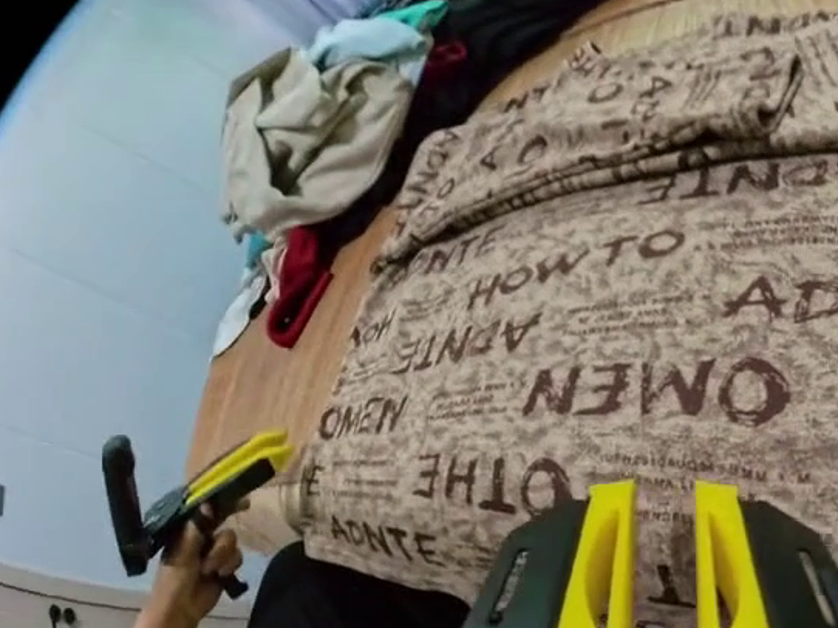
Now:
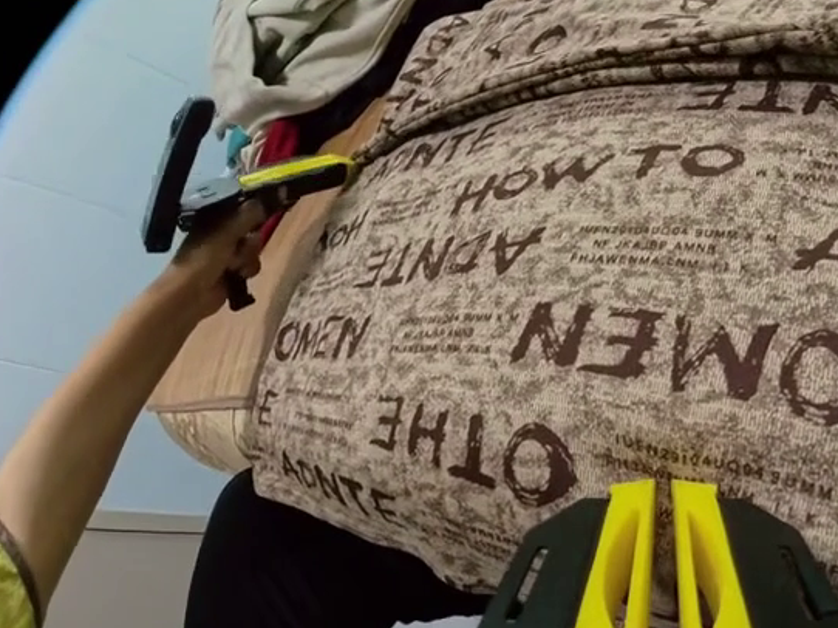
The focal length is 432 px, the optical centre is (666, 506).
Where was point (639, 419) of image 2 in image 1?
[618, 440]
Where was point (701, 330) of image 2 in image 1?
[660, 370]
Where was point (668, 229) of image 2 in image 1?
[632, 302]
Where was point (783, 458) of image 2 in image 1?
[726, 454]
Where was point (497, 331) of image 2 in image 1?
[511, 395]
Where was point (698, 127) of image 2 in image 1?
[650, 218]
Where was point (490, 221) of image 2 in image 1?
[499, 312]
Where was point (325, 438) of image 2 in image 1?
[372, 497]
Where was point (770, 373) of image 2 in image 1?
[711, 394]
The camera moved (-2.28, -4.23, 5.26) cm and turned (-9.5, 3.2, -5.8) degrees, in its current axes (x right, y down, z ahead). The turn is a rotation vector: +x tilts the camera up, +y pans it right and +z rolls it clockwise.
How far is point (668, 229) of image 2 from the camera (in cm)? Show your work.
In image 1: (632, 302)
Lens distortion: too large to triangulate
Depth ~ 19.0 cm
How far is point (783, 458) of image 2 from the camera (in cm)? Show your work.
In image 1: (726, 454)
Lens distortion: small
With the camera's turn undone = (726, 454) rotated by (9.5, -3.2, 5.8) degrees = (712, 385)
Disparity in y = 385 - 458 = -73 px
Pixels from centre = 385 - 506 = -121 px
Depth = (focal length * move down - pixels from centre * move ahead) / disparity = (432 * (-4.23) - (-121) * 5.26) / (-73) = (-1827.36 - (-636.46)) / (-73) = -1190.9 / (-73) = 16.3 cm
